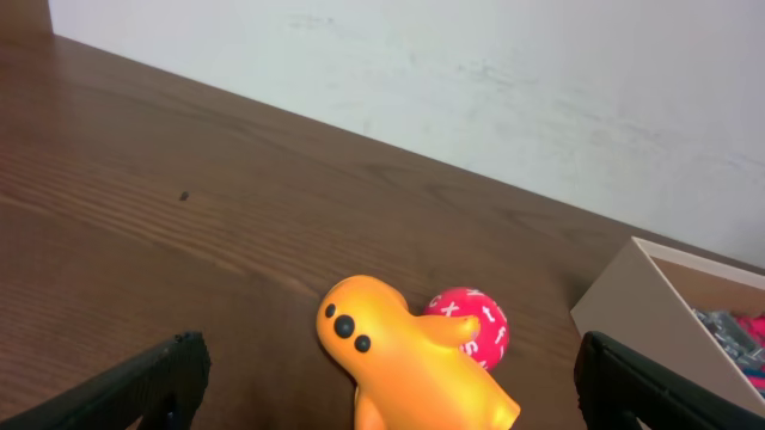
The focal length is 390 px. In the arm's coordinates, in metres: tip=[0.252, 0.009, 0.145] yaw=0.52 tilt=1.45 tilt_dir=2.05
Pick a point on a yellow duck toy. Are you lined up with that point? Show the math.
Yellow duck toy: pixel (426, 389)
Going straight down, the gripper lands: below the image
Offset right in the image ≈ 0.059 m
Offset up in the image ≈ 0.067 m
Image right, in the arm's axes = (cos(yaw), sin(yaw)) = (cos(0.52), sin(0.52)) = (0.868, 0.497)
Image up, in the arm's axes = (-sin(yaw), cos(yaw)) = (-0.497, 0.868)
Move = offset right · image right + offset up · image up = 0.059 · (0.868, 0.497) + 0.067 · (-0.497, 0.868) = (0.018, 0.087) m
Goal = tip + move = (0.252, 0.009) + (0.018, 0.087) = (0.270, 0.096) m
Distance to move = √(0.018² + 0.087²) = 0.089 m
Lined up (within 0.02 m)? 0.089 ≥ 0.02, so no
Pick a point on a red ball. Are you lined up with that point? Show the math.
Red ball: pixel (460, 302)
Going straight down, the gripper lands: below the image
Offset right in the image ≈ 0.089 m
Offset up in the image ≈ 0.136 m
Image right, in the arm's axes = (cos(yaw), sin(yaw)) = (cos(0.52), sin(0.52)) = (0.868, 0.497)
Image up, in the arm's axes = (-sin(yaw), cos(yaw)) = (-0.497, 0.868)
Move = offset right · image right + offset up · image up = 0.089 · (0.868, 0.497) + 0.136 · (-0.497, 0.868) = (0.010, 0.162) m
Goal = tip + move = (0.252, 0.009) + (0.010, 0.162) = (0.262, 0.171) m
Distance to move = √(0.010² + 0.162²) = 0.162 m
Lined up (within 0.02 m)? 0.162 ≥ 0.02, so no
